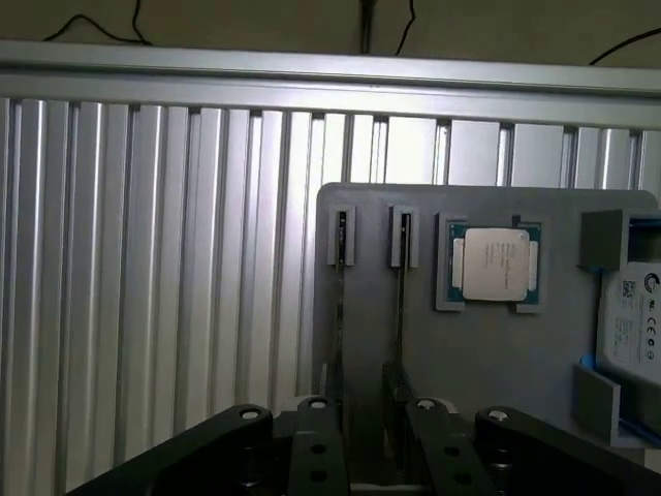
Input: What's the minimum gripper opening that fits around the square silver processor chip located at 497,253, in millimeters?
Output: 38 mm
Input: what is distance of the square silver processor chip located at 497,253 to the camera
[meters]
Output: 0.23 m
